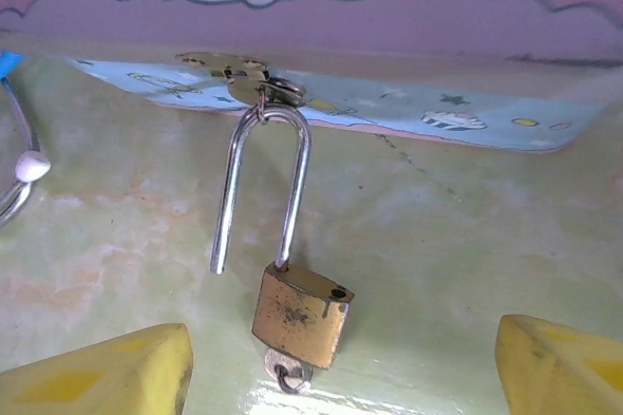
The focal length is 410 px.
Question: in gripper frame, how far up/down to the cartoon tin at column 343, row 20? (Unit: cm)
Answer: Up: 6.7 cm

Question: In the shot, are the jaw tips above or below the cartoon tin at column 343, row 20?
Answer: Below

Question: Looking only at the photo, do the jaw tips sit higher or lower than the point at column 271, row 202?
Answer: Lower

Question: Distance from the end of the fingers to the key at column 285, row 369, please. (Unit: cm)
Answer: 6.3 cm

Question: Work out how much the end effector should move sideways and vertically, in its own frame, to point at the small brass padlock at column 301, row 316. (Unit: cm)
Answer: Left: 1.3 cm / down: 2.1 cm

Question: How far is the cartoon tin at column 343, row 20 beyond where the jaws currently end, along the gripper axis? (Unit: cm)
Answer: 1.0 cm

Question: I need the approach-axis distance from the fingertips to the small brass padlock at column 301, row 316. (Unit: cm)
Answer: 3.0 cm

